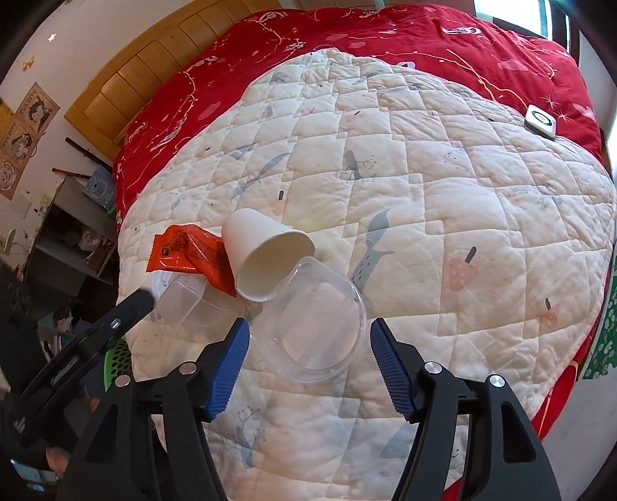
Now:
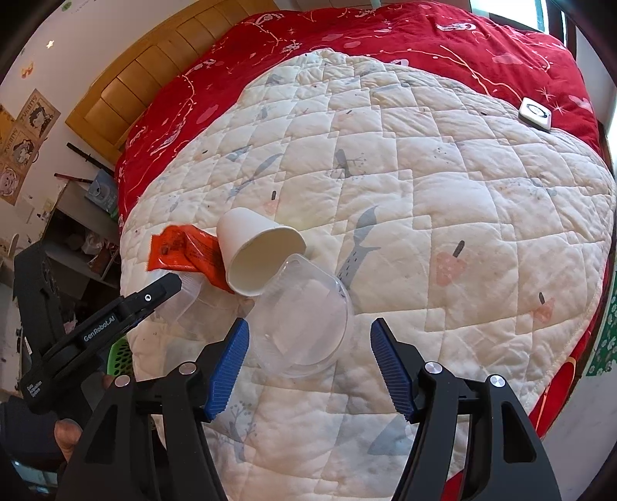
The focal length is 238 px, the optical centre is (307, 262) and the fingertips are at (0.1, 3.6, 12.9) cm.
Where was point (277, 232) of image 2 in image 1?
[288, 237]
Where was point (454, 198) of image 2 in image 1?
[465, 204]
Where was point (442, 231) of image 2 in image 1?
[454, 236]
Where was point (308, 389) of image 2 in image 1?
[319, 394]
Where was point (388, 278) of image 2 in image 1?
[402, 282]
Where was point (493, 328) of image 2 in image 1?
[502, 332]
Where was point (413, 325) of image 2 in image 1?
[426, 330]
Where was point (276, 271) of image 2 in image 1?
[287, 274]
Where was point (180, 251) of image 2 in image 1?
[181, 251]
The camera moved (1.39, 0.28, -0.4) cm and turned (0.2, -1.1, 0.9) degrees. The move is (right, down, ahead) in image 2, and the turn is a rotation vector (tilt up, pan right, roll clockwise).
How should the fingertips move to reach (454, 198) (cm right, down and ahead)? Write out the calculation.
Match in image 1: (465, 204)
Lens distortion: too large to triangulate
Estimated depth ≈ 17.5 cm
Right of the camera ≈ 12.9 cm
Down from the camera ≈ -5.6 cm
From the fingertips = (right, down, depth) - fingertips = (12.9, -5.6, 17.5) - (0.1, 3.6, 12.9) = (12.8, -9.2, 4.6) cm
Is that point where the fingertips would close? no
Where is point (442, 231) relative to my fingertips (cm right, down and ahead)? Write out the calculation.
Match in image 1: (454, 236)
Lens distortion: too large to triangulate
Estimated depth ≈ 16.6 cm
Right of the camera ≈ 10.7 cm
Down from the camera ≈ -2.5 cm
From the fingertips = (right, down, depth) - fingertips = (10.7, -2.5, 16.6) - (0.1, 3.6, 12.9) = (10.6, -6.1, 3.7) cm
Is that point where the fingertips would close? no
